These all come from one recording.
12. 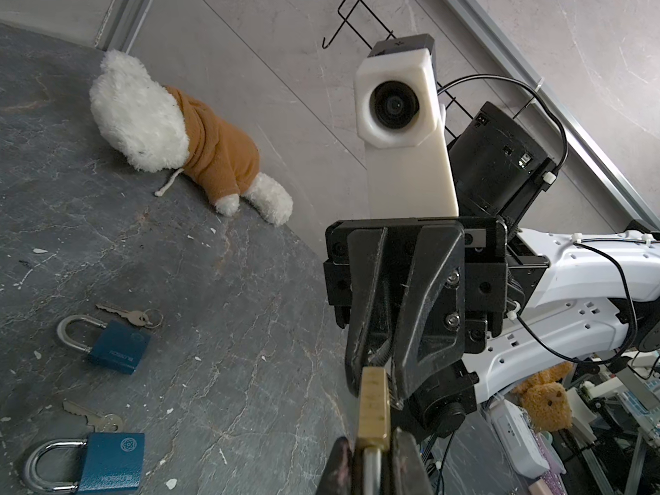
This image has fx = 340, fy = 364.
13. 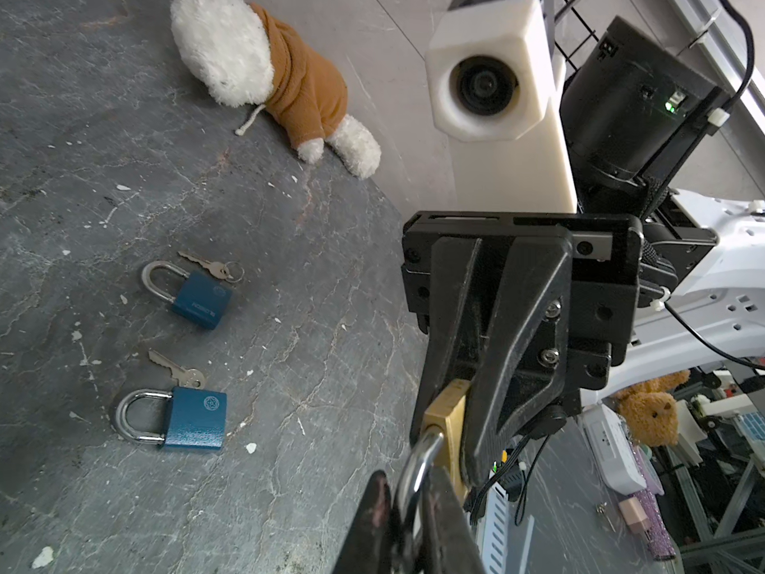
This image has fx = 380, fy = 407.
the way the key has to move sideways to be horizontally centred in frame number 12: right.
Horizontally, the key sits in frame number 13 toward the left.
